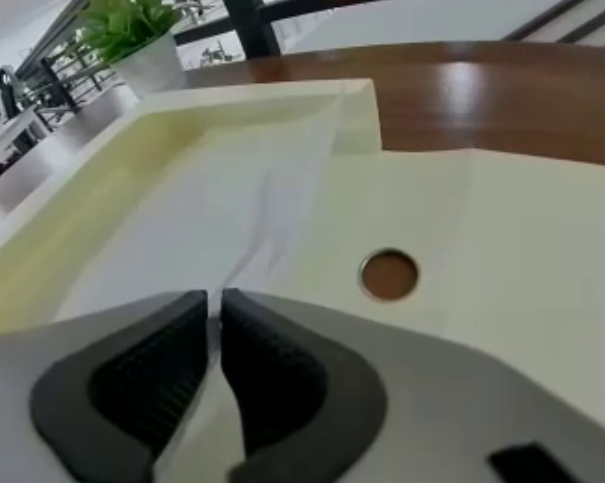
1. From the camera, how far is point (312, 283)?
15.1 cm
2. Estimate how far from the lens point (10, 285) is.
14.2 cm
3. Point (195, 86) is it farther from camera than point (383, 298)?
Yes
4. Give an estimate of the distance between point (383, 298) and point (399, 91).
18.3 cm
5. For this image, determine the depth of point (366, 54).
29.1 cm
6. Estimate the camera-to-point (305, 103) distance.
16.7 cm
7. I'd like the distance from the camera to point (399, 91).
22.9 cm
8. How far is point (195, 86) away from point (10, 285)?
37.1 cm
